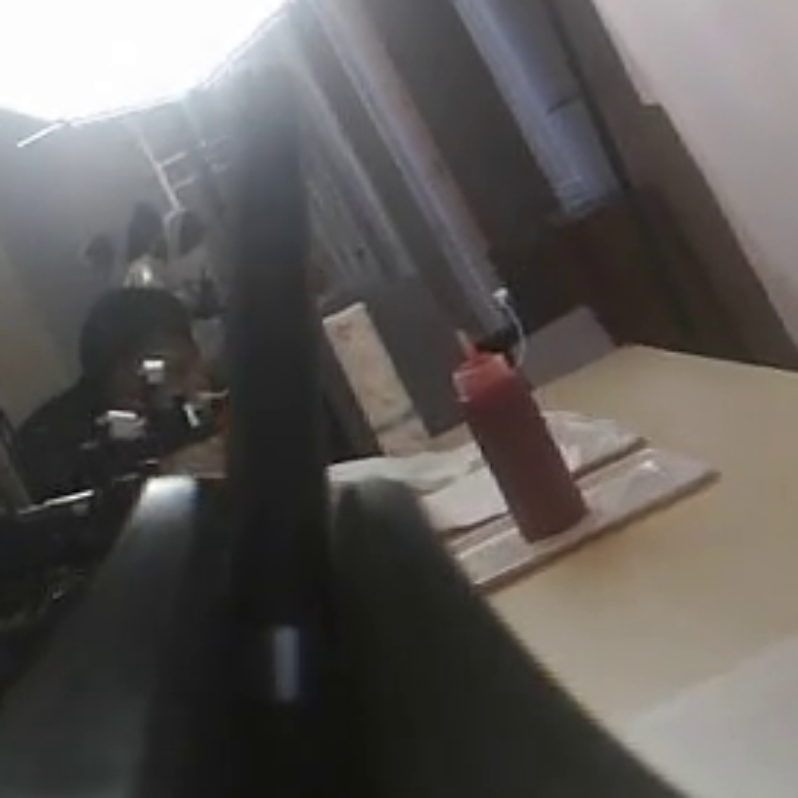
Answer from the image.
Input: Could a parallel gripper set to 0.04 m close around the red bottle? (Y/N)
Output: N
Input: Give the true size of the red bottle along its longest axis.
Output: ~0.18 m
